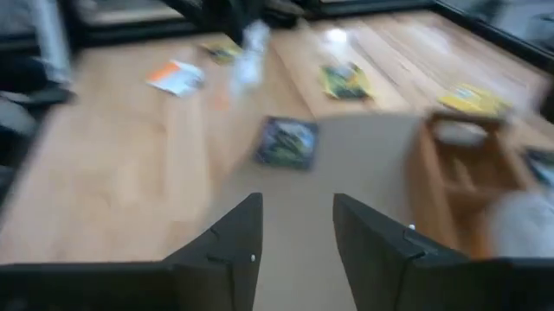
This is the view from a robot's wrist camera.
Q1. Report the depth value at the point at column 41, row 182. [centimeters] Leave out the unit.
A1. 29.1

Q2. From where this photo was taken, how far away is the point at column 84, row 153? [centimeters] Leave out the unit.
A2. 32.1

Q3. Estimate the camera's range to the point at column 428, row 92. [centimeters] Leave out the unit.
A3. 39.9

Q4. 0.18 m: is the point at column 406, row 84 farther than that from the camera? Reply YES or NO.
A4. YES

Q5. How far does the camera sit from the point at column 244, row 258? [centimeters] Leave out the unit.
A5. 6.6

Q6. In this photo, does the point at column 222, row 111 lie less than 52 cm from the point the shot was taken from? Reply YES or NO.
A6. YES

